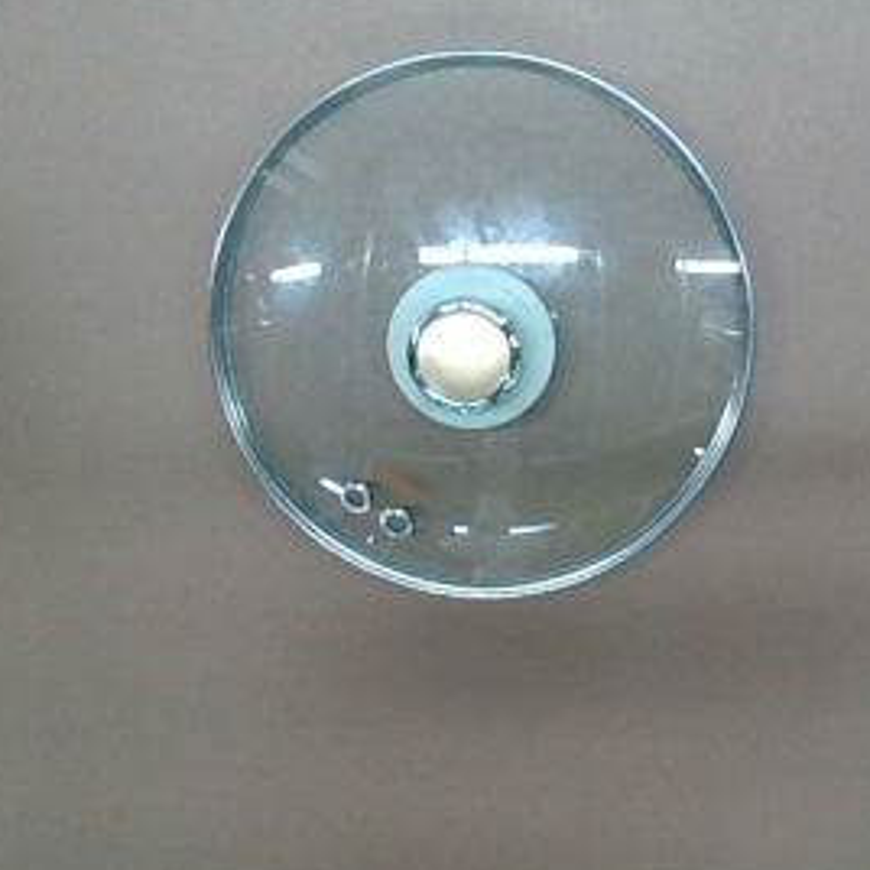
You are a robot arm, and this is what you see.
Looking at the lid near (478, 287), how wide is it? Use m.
0.236 m

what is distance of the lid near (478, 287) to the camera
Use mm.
529 mm

